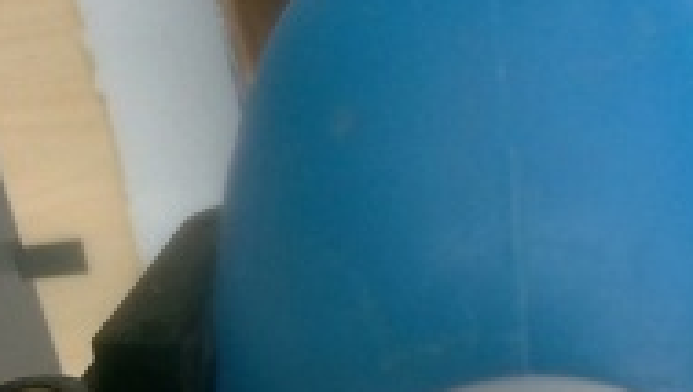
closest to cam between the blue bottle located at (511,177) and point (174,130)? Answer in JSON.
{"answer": "blue bottle located at (511,177)"}
